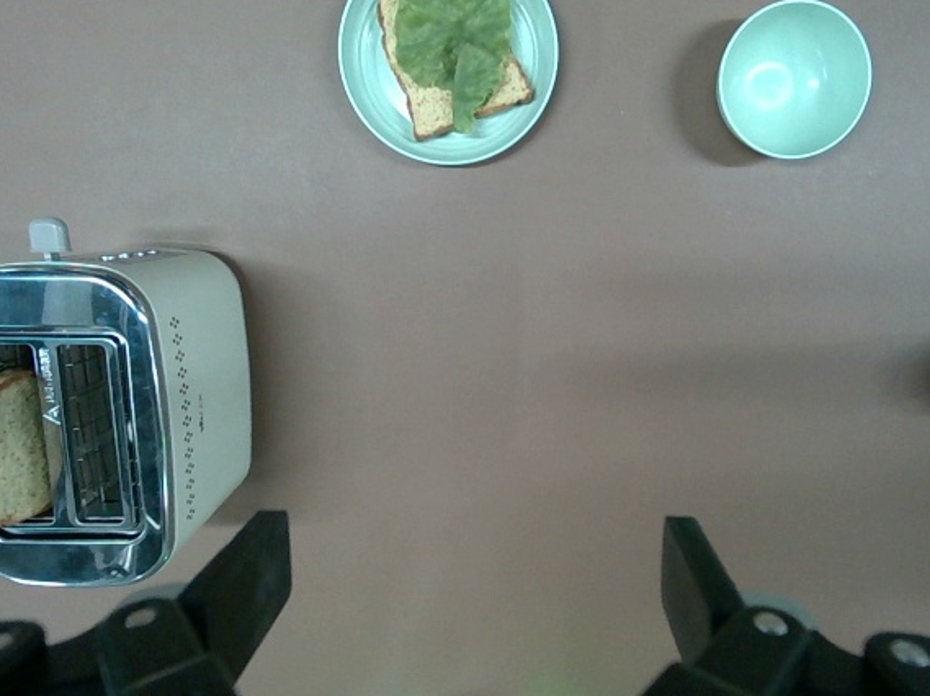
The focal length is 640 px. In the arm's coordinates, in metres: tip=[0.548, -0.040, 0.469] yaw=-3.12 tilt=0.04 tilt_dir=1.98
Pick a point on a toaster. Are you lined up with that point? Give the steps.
Toaster: pixel (131, 337)
Spot straight below the gripper: (499, 313)
Offset right in the picture ≈ -0.262 m
Offset up in the picture ≈ 0.012 m (measured in the arm's xy plane; from this camera angle, the point appears below the landing spot)
Picture right, in the arm's axes = (cos(yaw), sin(yaw)) = (cos(-3.12), sin(-3.12)) = (-1.000, -0.022)
Picture up, in the arm's axes = (-sin(yaw), cos(yaw)) = (0.022, -1.000)
Move = offset right × picture right + offset up × picture up = -0.262 × (-1.000, -0.022) + 0.012 × (0.022, -1.000) = (0.262, -0.006) m
New position = tip + move = (0.548, -0.040) + (0.262, -0.006) = (0.810, -0.046) m
Length of the move = √(0.262² + (-0.006)²) = 0.262 m
Lined up (within 0.02 m)? 0.262 ≥ 0.02, so no
